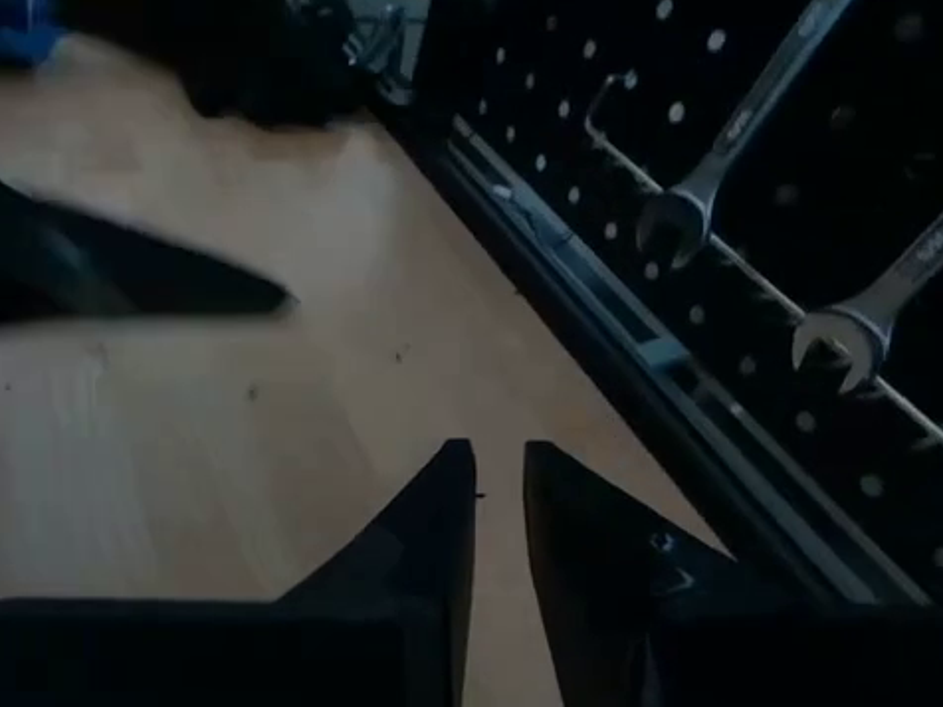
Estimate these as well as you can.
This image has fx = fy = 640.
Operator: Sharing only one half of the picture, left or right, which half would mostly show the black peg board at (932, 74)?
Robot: right
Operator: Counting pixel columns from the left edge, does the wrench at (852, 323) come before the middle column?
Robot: no
